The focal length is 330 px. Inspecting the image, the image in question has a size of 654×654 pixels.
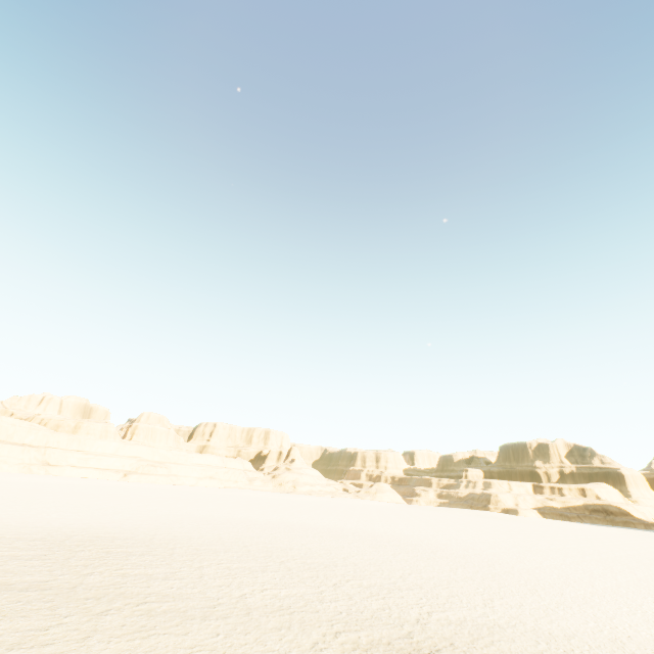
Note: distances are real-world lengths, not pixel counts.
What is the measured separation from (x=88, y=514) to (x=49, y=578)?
16455mm

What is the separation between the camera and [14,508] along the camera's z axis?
74.2 ft

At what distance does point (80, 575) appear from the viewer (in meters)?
10.4

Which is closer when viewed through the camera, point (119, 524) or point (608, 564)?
point (119, 524)

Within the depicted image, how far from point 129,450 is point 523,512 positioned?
9147 cm

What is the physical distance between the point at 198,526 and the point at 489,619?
1888 centimetres

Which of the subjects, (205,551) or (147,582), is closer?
(147,582)

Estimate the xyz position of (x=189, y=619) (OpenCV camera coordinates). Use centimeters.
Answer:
(-338, 720, 805)

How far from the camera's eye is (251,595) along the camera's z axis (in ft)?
33.3

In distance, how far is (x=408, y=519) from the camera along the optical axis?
4444 cm

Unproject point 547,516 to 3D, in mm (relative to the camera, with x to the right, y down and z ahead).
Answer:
(49413, 42535, 73375)

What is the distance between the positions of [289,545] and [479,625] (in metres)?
12.0

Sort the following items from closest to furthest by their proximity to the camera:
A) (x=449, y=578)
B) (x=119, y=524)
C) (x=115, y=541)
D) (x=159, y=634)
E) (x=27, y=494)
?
(x=159, y=634) → (x=449, y=578) → (x=115, y=541) → (x=119, y=524) → (x=27, y=494)

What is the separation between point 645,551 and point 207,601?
148 feet

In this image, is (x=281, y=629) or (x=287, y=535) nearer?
(x=281, y=629)

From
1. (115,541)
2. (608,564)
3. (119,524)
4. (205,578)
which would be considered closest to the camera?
(205,578)

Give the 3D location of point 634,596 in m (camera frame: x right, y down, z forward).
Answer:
(13.57, 11.90, 14.45)

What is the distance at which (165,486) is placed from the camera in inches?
2598

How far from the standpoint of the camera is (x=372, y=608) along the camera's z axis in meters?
9.98

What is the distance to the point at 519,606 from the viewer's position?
11.5 metres

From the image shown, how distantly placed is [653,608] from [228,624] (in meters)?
16.4

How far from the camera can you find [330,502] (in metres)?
70.8

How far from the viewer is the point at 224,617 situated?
27.4 feet
